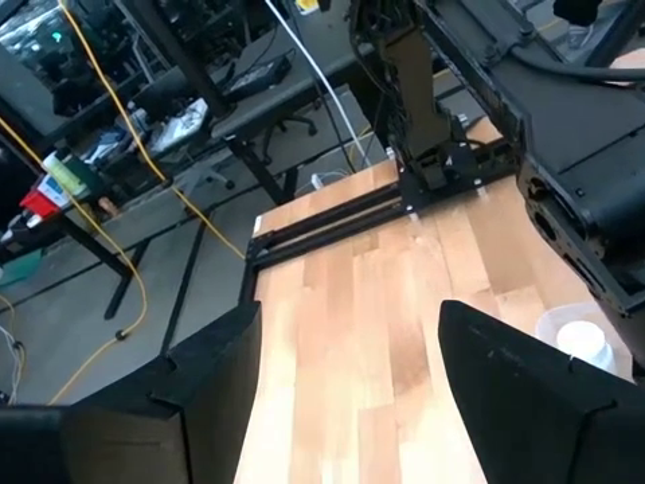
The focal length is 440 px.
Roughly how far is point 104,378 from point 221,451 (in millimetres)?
2866

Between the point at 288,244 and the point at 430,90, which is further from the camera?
the point at 288,244

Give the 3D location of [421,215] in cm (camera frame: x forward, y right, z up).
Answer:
(71.2, 15.8, 4.2)

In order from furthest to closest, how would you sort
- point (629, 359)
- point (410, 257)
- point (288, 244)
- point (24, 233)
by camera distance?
point (24, 233), point (288, 244), point (410, 257), point (629, 359)

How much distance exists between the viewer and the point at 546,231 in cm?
23.9

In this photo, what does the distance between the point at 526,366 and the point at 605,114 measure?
0.20 metres

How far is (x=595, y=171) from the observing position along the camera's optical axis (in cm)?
21.6

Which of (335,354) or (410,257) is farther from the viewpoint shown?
(410,257)

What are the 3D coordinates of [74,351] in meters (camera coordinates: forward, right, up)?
(2.915, -1.730, -0.764)

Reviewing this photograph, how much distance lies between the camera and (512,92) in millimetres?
246

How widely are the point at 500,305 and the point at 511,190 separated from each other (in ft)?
0.67

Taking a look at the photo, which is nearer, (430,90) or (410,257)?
(430,90)

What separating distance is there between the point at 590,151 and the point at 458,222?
0.45m

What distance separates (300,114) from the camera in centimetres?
355.0

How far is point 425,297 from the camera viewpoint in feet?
1.96

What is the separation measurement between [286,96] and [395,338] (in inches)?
26.08

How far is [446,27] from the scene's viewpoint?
276 mm

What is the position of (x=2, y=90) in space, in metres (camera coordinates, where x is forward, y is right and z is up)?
(3.475, -2.683, 1.265)

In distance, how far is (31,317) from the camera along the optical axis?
372.9cm

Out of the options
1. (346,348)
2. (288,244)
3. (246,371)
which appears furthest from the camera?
(288,244)

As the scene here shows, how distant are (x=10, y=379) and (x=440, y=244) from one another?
364.8 centimetres

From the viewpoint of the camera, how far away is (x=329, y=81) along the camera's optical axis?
3.212 feet

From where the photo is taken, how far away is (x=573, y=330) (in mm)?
403
